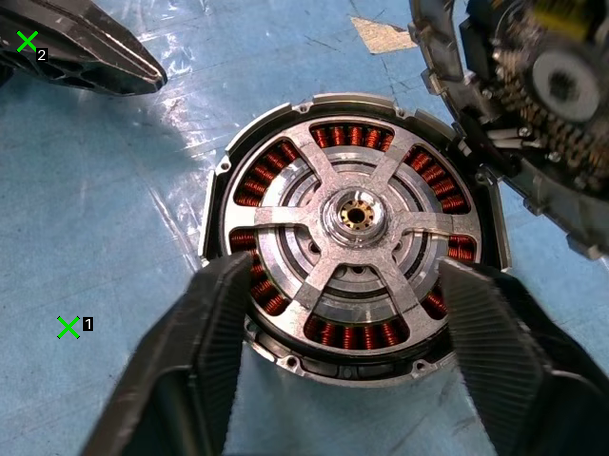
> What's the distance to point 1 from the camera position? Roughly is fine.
Point 1 appears at a camera distance of 13 cm.
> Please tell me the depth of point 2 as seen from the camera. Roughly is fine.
From where the picture was taken, point 2 is about 13 cm away.
